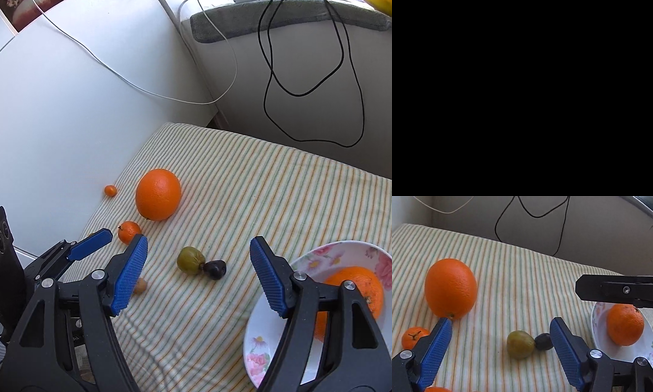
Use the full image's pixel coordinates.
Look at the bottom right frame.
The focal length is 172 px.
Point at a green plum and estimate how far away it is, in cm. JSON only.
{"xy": [520, 343], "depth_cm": 18.1}
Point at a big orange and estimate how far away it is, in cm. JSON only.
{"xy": [450, 287], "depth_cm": 17.7}
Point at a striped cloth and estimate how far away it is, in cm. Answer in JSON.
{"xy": [518, 279], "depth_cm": 27.6}
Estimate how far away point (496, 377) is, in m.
0.167
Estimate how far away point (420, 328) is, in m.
0.162
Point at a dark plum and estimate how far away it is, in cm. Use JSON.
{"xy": [542, 340], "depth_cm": 19.4}
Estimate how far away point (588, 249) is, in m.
0.554
